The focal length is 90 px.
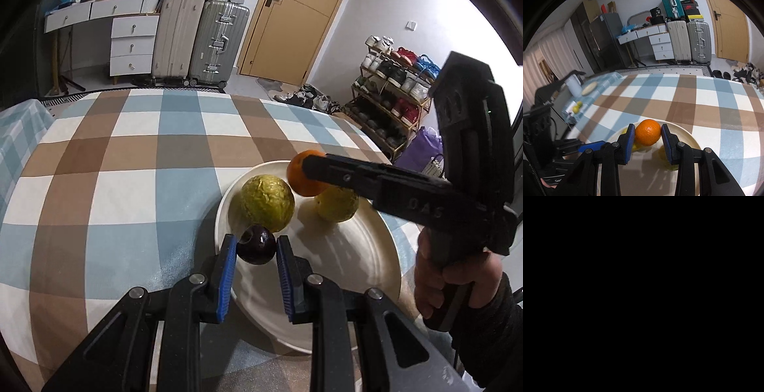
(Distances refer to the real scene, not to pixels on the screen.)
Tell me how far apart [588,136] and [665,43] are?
1.57 meters

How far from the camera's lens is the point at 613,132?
223 millimetres

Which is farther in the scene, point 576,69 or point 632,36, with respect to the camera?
point 576,69

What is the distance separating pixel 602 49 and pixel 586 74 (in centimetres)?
148.5

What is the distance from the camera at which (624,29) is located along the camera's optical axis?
1.38m

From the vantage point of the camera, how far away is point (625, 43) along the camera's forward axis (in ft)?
5.24

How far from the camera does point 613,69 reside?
2.06 metres

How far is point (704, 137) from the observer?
0.15 m

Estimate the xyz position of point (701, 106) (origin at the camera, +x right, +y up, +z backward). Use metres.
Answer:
(0.133, -0.005, -0.204)

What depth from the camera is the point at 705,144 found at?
0.14 meters

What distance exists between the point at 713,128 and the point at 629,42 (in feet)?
7.26

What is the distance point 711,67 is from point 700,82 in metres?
1.32

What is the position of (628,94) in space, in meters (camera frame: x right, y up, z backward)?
(-0.071, 0.036, -0.328)

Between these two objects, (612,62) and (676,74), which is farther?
(612,62)

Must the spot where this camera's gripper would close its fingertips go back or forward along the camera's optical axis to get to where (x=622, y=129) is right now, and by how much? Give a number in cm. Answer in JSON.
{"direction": "forward", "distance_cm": 5.7}

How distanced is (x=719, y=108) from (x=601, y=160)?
253mm

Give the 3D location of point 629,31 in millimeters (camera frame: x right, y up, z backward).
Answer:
(-341, 1368, -1314)

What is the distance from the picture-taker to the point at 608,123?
0.826ft

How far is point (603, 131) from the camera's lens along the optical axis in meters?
0.23

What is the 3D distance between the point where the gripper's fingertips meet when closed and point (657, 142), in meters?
0.06

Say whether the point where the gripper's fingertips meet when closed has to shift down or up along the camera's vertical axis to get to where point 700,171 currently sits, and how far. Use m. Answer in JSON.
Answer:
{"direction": "down", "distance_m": 0.022}

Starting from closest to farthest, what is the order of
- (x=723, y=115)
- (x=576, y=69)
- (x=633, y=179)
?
(x=633, y=179)
(x=723, y=115)
(x=576, y=69)

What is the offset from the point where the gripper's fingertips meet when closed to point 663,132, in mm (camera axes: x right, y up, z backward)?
(18, 3, 21)

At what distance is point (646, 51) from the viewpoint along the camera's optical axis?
190.1 centimetres

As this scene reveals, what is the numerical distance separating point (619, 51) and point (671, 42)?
1.05m

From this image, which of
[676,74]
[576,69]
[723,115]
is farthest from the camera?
[576,69]

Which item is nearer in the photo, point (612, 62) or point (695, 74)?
point (695, 74)
